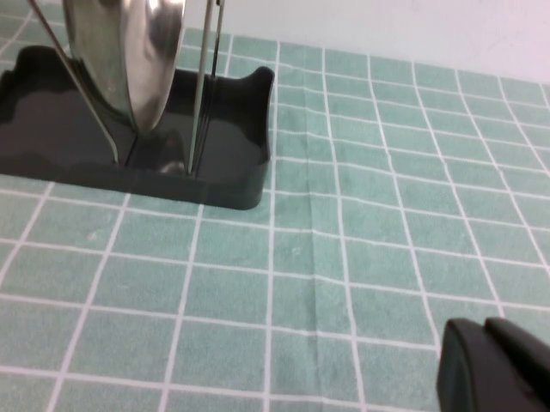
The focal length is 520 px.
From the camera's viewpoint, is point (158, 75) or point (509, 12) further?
point (509, 12)

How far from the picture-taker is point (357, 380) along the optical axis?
27.5 centimetres

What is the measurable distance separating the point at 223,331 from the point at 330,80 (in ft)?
1.045

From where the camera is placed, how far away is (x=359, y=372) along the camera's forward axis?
0.279 metres

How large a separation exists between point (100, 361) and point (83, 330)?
0.021 m

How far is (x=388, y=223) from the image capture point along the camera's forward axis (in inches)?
14.69

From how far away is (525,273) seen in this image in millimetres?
362

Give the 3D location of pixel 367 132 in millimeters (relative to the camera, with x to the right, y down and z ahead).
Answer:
(82, -75, 459)

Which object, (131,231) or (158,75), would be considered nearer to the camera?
(158,75)

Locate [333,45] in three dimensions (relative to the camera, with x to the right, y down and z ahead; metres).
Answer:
(0.065, -0.185, 0.564)

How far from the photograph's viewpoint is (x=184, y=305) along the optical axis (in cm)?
29.0

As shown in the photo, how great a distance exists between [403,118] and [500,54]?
17.5 cm

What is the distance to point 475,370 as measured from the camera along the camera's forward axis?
92mm

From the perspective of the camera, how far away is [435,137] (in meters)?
0.471

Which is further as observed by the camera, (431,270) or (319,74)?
(319,74)

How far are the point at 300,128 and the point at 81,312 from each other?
9.61 inches

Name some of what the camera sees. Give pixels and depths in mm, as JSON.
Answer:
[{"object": "lid", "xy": [130, 51], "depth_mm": 264}, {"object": "rack", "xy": [233, 172], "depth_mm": 387}]

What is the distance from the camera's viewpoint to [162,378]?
25.7 cm
